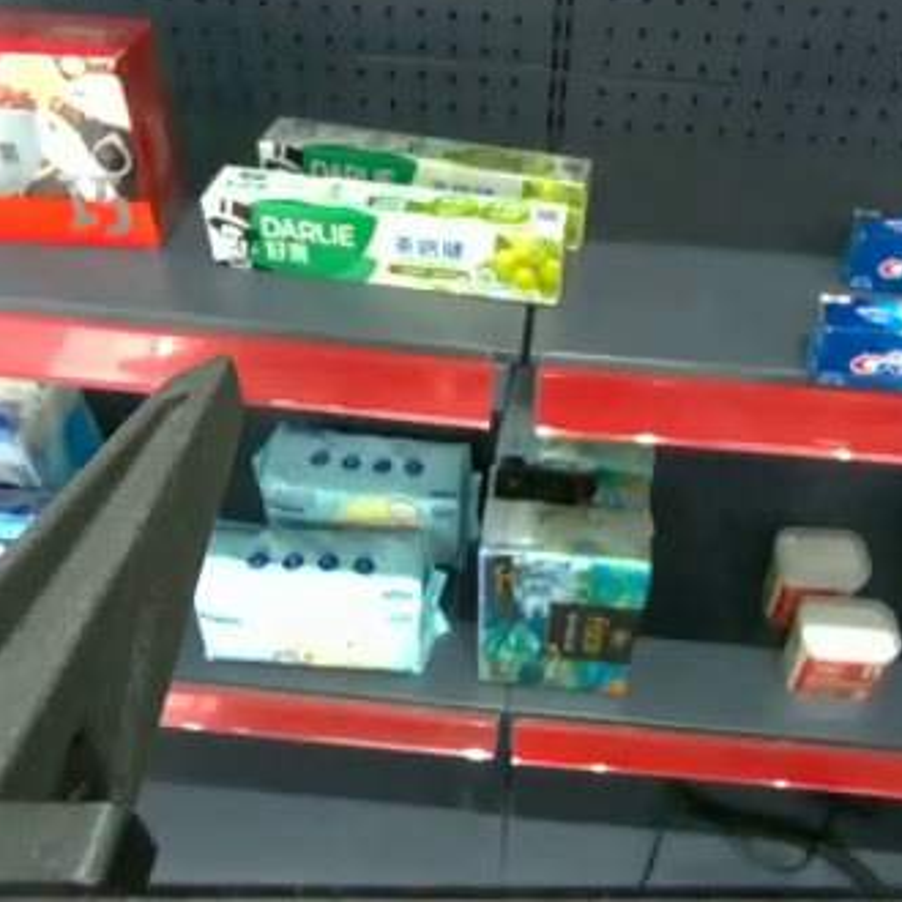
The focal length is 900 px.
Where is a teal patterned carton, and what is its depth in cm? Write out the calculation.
Location: (561, 550)
Edge pixels: (478, 587), (644, 604)
Apparent size = sqrt((644 - 478)^2 + (604 - 587)^2) = 167 px
Actual size ≈ 13.1 cm
Distance = focal length * actual size / apparent size = 900 * 13.1 / 167 = 70.6 cm
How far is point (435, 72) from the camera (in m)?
0.693
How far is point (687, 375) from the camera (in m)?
0.508
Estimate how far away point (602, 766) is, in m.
0.791
